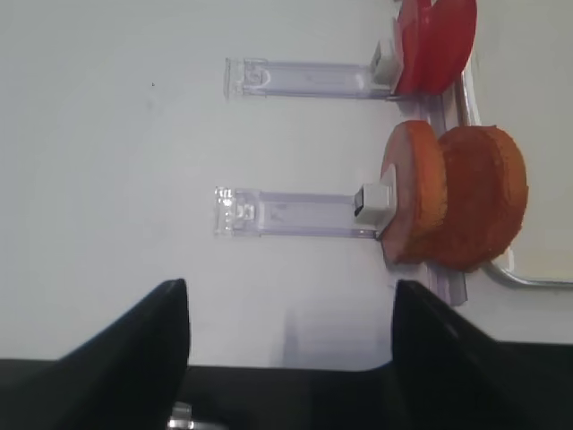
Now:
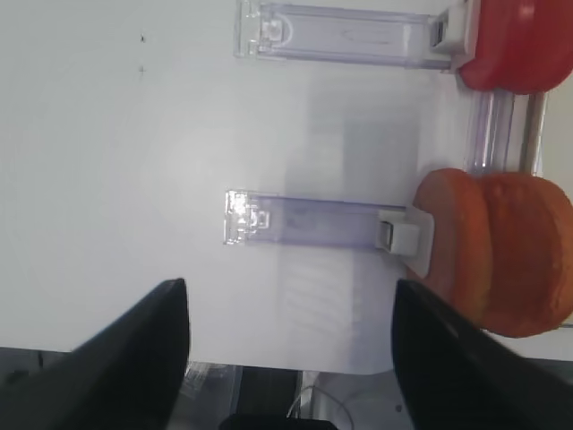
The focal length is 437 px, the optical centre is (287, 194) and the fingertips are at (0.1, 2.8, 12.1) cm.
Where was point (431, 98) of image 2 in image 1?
[380, 117]
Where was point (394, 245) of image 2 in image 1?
[365, 201]
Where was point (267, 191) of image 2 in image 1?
[250, 188]
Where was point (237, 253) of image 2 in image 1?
[228, 246]
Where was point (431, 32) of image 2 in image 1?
[371, 69]
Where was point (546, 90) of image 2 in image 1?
[459, 74]
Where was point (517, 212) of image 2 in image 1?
[463, 151]
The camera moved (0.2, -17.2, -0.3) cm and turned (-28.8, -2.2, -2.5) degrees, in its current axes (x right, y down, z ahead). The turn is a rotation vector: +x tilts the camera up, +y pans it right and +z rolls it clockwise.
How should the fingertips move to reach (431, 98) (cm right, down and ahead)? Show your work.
Same point in image 1: (380, 117)
Lens distortion: small
Without the rotation = (380, 117) rotated by (28.8, 2.2, 2.5) degrees = (435, -153)
Shift in y = -153 - 98 = -251 px
Pixels from centre = -153 - 194 = -347 px
Depth = (focal length × move down - pixels from centre × move ahead) / shift = (437 × (-17.2) - (-347) × (-0.3)) / (-251) = (-7516.4 - 104.1) / (-251) = -7620.5 / (-251) = 30.4 cm
Right of the camera = (x - centre x) × depth / focal length = (431 - 287) × 30.4 / 437 = 10.0 cm
Down from the camera = (y - centre y) × depth / focal length = (98 - 194) × 30.4 / 437 = -6.7 cm
From the fingertips = (right, down, depth) - fingertips = (10.0, -6.7, 30.4) - (0.1, 2.8, 12.1) = (9.9, -9.5, 18.3) cm
Between the fingers? no
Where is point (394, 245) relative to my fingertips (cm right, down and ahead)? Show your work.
Same point in image 1: (365, 201)
Lens distortion: small
Without the rotation = (365, 201) rotated by (28.8, 2.2, 2.5) degrees = (399, -34)
Shift in y = -34 - 245 = -279 px
Pixels from centre = -34 - 194 = -228 px
Depth = (focal length × move down - pixels from centre × move ahead) / shift = (437 × (-17.2) - (-228) × (-0.3)) / (-279) = (-7516.4 - 68.4) / (-279) = -7584.8 / (-279) = 27.2 cm
Right of the camera = (x - centre x) × depth / focal length = (394 - 287) × 27.2 / 437 = 6.7 cm
Down from the camera = (y - centre y) × depth / focal length = (245 - 194) × 27.2 / 437 = 3.2 cm
From the fingertips = (right, down, depth) - fingertips = (6.7, 3.2, 27.2) - (0.1, 2.8, 12.1) = (6.6, 0.4, 15.1) cm
Between the fingers? no
